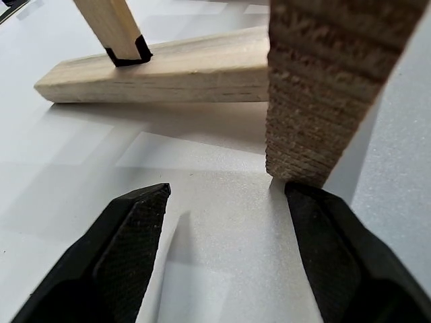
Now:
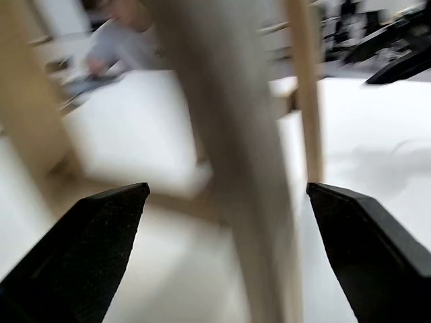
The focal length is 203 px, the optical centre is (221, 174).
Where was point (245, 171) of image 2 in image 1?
moved
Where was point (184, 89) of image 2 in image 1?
moved
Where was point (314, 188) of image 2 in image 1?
on the gripper
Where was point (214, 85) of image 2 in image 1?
moved
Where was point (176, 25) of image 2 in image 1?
moved
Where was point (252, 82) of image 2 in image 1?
moved
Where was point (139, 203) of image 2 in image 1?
on the gripper
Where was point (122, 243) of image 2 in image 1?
on the gripper
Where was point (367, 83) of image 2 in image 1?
out of view
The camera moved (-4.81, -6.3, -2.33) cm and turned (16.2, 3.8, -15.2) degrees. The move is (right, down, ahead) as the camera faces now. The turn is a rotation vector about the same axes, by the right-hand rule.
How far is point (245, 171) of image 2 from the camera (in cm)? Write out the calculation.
Same point in image 1: it moved, so can't triangulate
Depth by eye ≈ 6.1 cm
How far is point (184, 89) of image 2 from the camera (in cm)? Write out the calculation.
Same point in image 1: it moved, so can't triangulate
Depth by eye ≈ 5.3 cm
